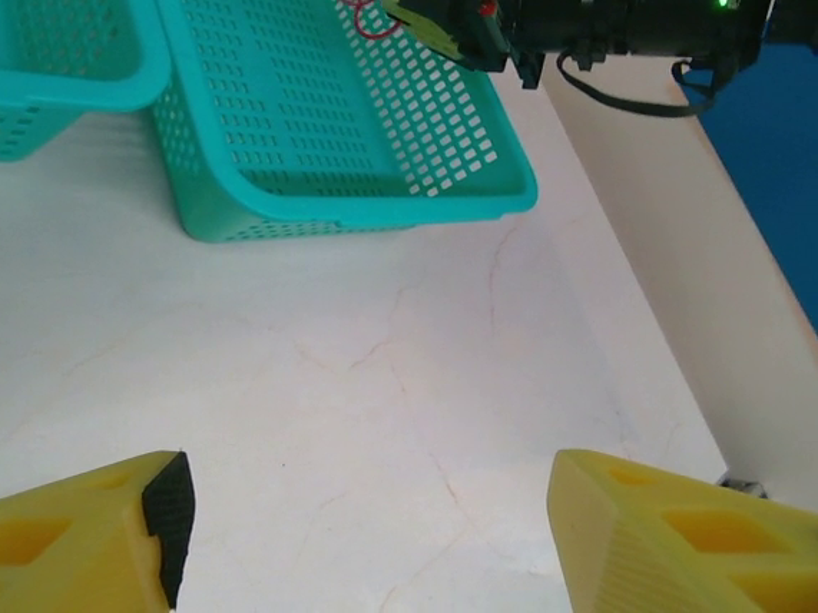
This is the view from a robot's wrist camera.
fingers -> the perforated green basket at <30, 22>: lateral, vertical, depth in centimetres?

left by 18.4, up by 6.1, forward by 26.3

